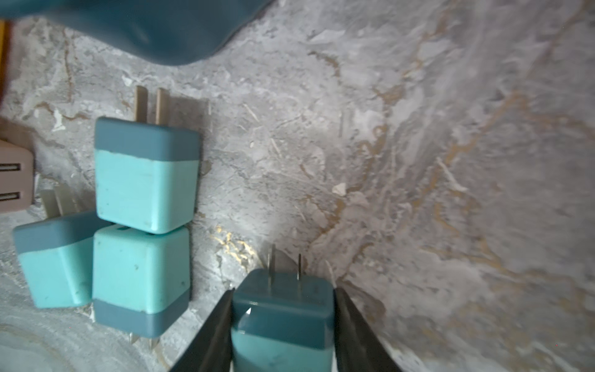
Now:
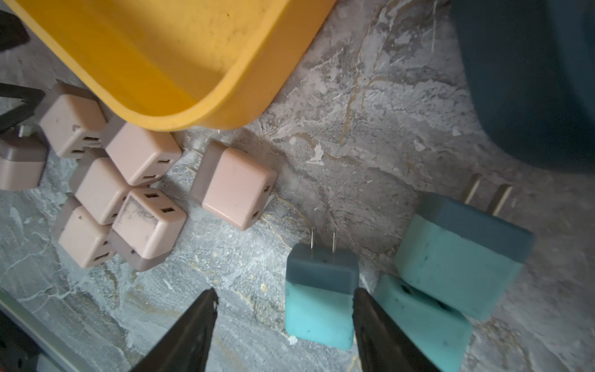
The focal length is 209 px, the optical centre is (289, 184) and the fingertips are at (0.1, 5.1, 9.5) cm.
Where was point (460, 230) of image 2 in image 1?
[111, 146]
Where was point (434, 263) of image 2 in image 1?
[104, 188]
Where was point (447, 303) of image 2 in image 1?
[127, 224]
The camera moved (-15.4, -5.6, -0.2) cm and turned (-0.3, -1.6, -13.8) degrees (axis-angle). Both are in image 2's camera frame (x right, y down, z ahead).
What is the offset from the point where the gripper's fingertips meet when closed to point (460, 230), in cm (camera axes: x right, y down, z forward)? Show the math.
Same point in image 1: (111, 146)
Lens distortion: small
With the camera's turn undone = (111, 146) rotated by (0.3, 1.6, 13.8) degrees = (134, 106)
Parallax in x = 134 - 460 = -326 px
Pixels from centre = 134 - 289 = -155 px
Depth = (focal length · move right - pixels from centre · move ahead) / parallax = (209 · (-15.4) - (-155) · (-0.2)) / (-326) = (-3218.6 - 31) / (-326) = -3249.6 / (-326) = 10.0 cm
Right of the camera ≈ 8.2 cm
Down from the camera ≈ 2.0 cm
From the fingertips = (right, down, depth) - fingertips = (8.2, 2.0, 10.0) - (0.1, 5.1, 9.5) = (8.1, -3.1, 0.5) cm
If I closed now, would that point be between the fingertips? no
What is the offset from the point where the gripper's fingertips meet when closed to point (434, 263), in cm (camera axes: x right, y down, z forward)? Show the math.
Same point in image 1: (104, 188)
Lens distortion: small
With the camera's turn undone = (104, 188) rotated by (0.3, 1.6, 13.8) degrees = (118, 144)
Parallax in x = 118 - 434 = -316 px
Pixels from centre = 118 - 289 = -171 px
Depth = (focal length · move right - pixels from centre · move ahead) / parallax = (209 · (-15.4) - (-171) · (-0.2)) / (-316) = (-3218.6 - 34.2) / (-316) = -3252.8 / (-316) = 10.3 cm
Right of the camera ≈ 7.2 cm
Down from the camera ≈ 3.6 cm
From the fingertips = (right, down, depth) - fingertips = (7.2, 3.6, 10.3) - (0.1, 5.1, 9.5) = (7.1, -1.5, 0.8) cm
If I closed now, would that point be between the fingertips? no
